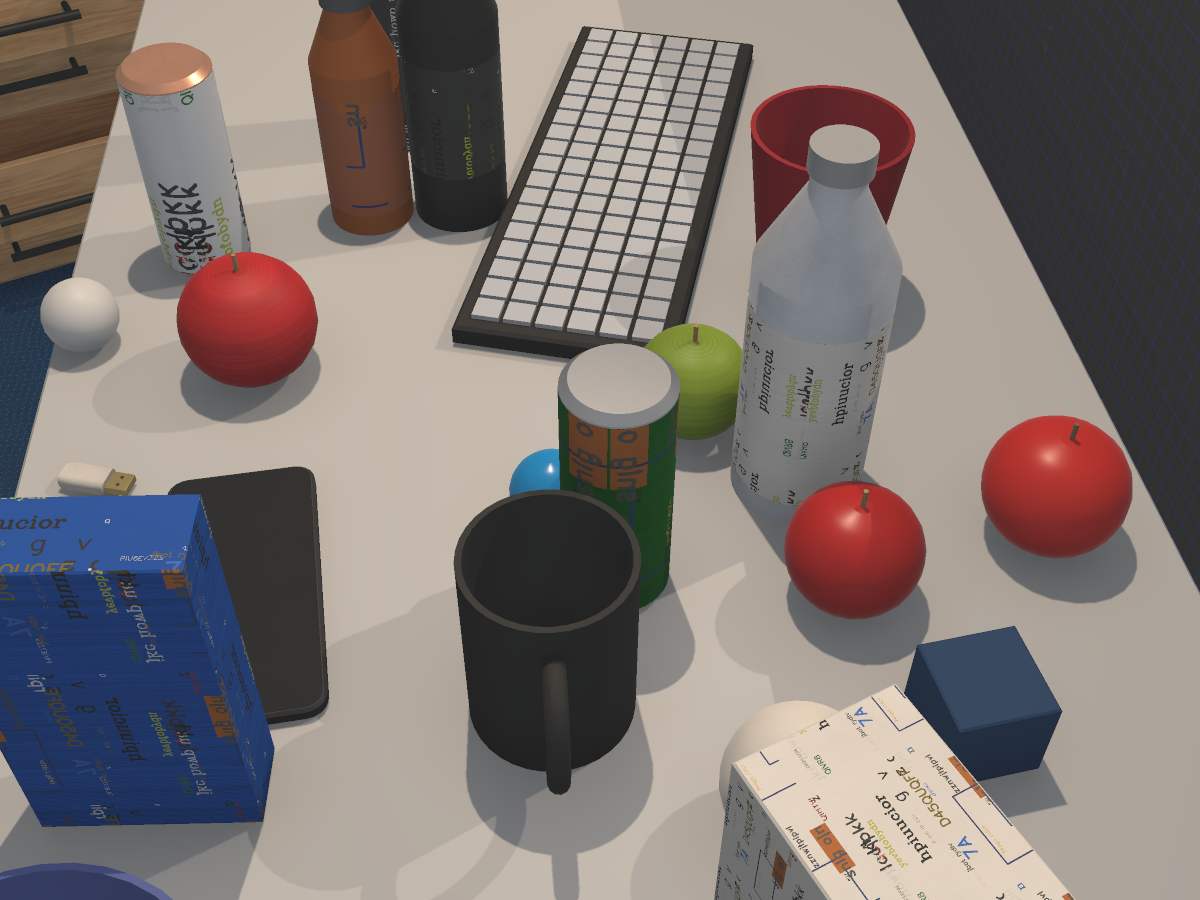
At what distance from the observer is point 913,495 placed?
29.13 inches

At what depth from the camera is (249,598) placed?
0.679 meters

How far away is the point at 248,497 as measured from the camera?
726mm

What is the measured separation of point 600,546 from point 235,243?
37.1cm

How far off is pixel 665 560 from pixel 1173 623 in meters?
0.249

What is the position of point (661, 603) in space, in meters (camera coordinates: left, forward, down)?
(-0.030, 0.689, 0.075)

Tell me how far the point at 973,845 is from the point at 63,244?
65.16 inches

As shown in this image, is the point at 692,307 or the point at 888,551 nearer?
the point at 888,551

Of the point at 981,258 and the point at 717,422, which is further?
the point at 981,258

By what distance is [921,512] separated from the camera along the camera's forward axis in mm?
732

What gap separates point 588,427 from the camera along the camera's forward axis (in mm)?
594

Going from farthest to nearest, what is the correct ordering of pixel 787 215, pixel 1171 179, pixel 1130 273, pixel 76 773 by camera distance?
pixel 1130 273 > pixel 1171 179 > pixel 787 215 > pixel 76 773

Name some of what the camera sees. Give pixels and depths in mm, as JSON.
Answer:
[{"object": "mug", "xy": [549, 585], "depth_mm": 646}, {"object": "box", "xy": [125, 666], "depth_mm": 522}]

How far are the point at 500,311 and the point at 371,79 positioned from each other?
0.511 feet

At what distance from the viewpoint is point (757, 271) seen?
0.639 meters

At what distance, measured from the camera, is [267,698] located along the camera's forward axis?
63.9 cm

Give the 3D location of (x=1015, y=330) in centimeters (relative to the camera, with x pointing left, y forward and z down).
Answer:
(-24.7, 83.4, -7.1)

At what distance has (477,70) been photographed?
0.824 metres
